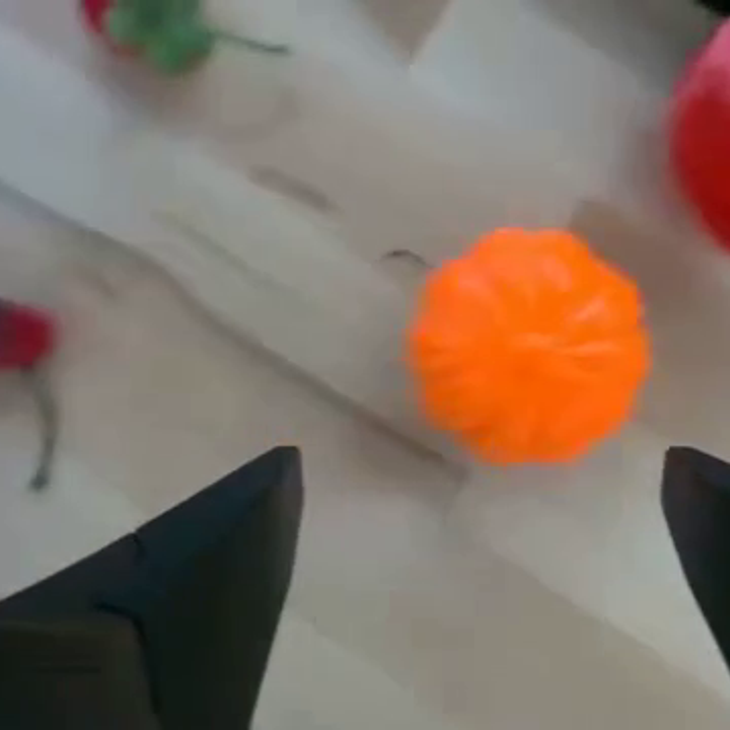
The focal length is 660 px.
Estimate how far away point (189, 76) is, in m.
0.168
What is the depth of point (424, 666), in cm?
17.2
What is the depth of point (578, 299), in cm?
13.0
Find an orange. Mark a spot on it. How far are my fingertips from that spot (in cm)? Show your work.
Where the fingertips would meet: at (503, 474), depth: about 10.9 cm
Orange: at (528, 347), depth: about 13.5 cm
Ahead = object depth - fingertip depth = 13.5 - 10.9 = 2.6 cm
Right of the fingertips: about 0.8 cm
Down from the fingertips: about -2.1 cm
Distance = sqrt(ahead^2 + right^2 + down^2) = sqrt(2.6^2 + 0.8^2 + (-2.1)^2) = 3.4 cm
